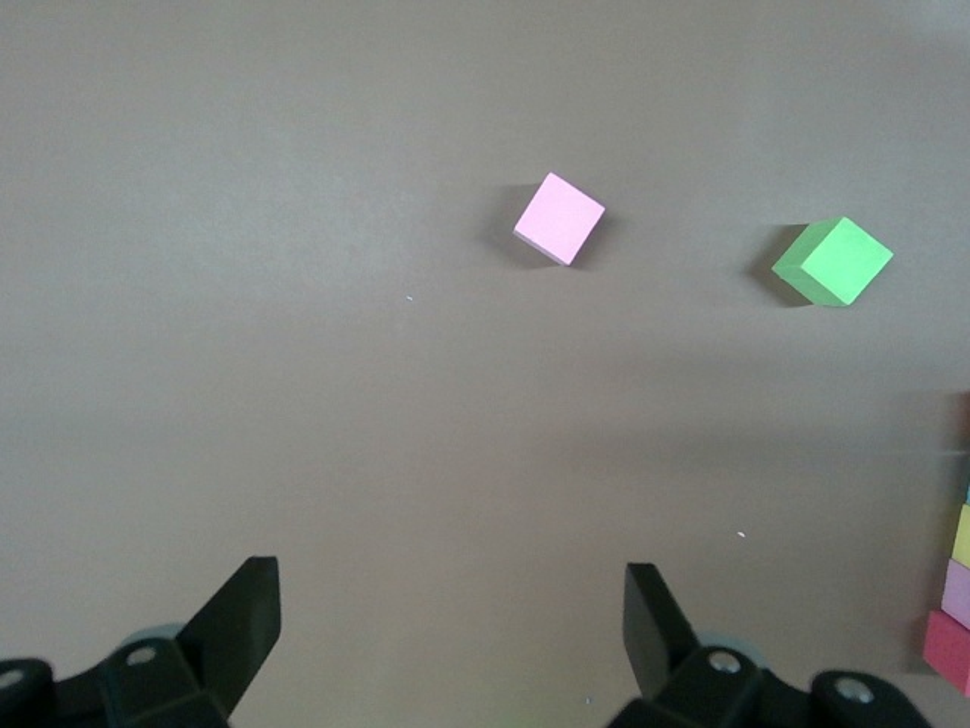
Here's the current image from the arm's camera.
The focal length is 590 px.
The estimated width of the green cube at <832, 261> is 80 millimeters.
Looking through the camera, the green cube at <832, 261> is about 533 millimeters away.
